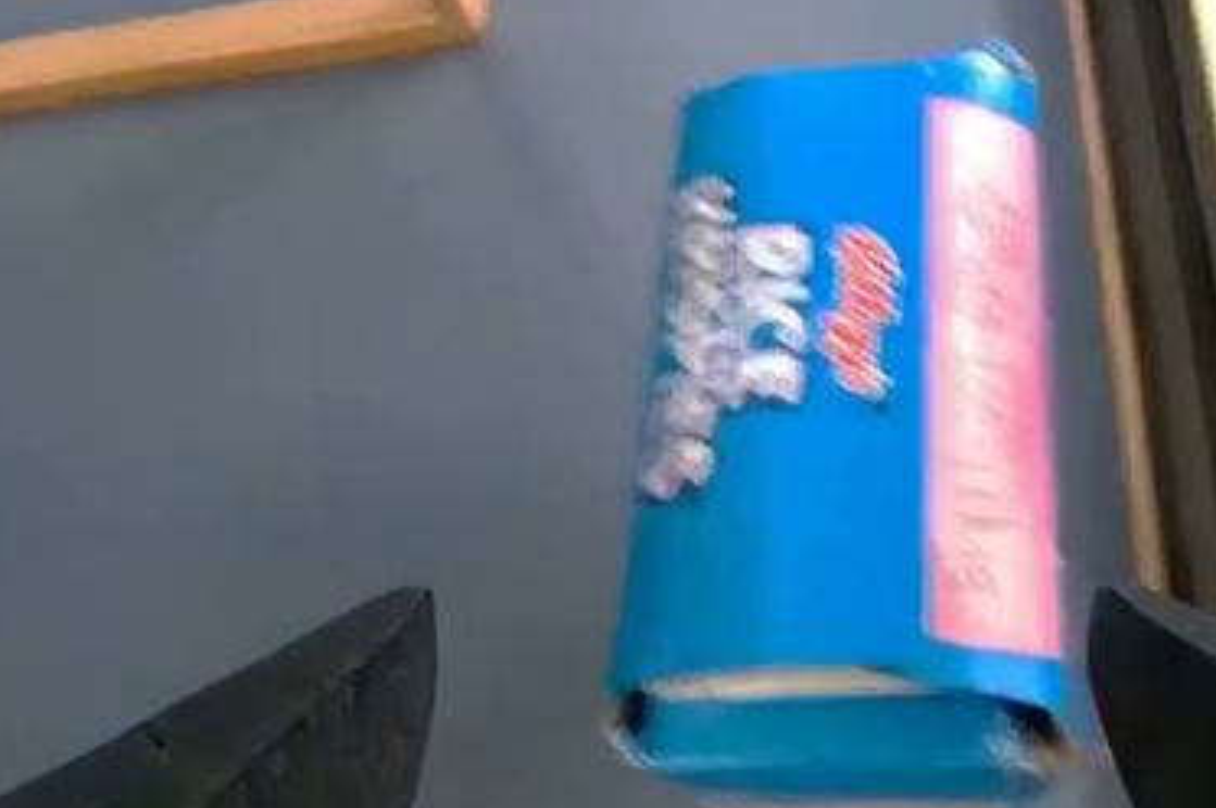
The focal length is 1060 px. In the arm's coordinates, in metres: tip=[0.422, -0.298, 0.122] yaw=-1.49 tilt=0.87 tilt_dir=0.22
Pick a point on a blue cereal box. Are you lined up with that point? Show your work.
Blue cereal box: pixel (836, 682)
Going straight down, the gripper lands at: (789, 643)
Error right in the image ≈ 0.005 m
Error up in the image ≈ -0.010 m
Image right, in the arm's axes = (cos(yaw), sin(yaw)) = (cos(-1.49), sin(-1.49)) = (0.081, -0.997)
Image up, in the arm's axes = (-sin(yaw), cos(yaw)) = (0.997, 0.081)
Move = error right × image right + error up × image up = 0.005 × (0.081, -0.997) + (-0.010) × (0.997, 0.081) = (-0.010, -0.006) m
New position = tip + move = (0.422, -0.298) + (-0.010, -0.006) = (0.412, -0.304) m
Length of the move = √((-0.010)² + (-0.006)²) = 0.012 m
Lined up (within 0.02 m)? 0.012 < 0.02, so yes
